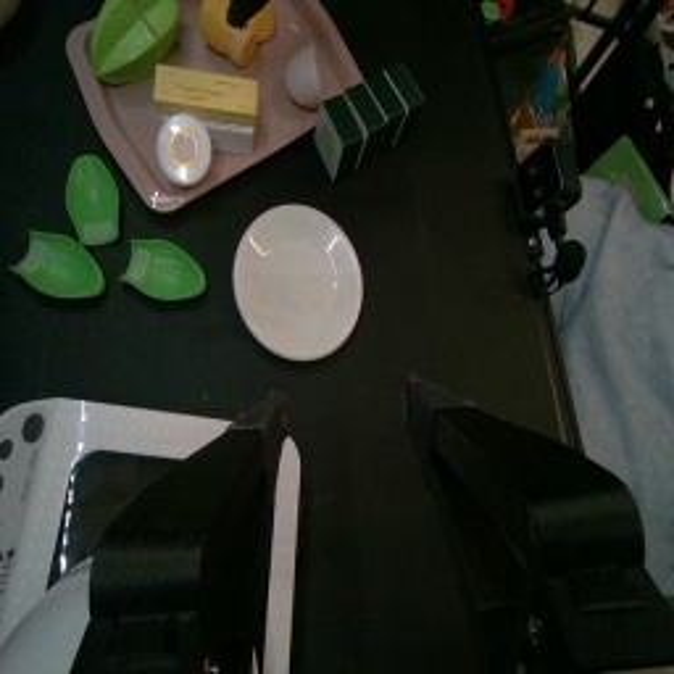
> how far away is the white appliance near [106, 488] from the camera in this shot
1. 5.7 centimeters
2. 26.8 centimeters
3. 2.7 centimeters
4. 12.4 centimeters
2.
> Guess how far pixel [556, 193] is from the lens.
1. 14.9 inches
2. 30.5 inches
1.
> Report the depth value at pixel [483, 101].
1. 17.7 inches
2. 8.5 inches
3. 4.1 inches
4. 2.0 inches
1.
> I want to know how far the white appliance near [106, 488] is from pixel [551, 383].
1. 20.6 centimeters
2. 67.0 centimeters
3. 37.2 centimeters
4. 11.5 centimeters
3.
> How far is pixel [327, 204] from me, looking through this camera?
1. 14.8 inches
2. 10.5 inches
1.
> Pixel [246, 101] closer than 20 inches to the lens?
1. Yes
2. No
1.
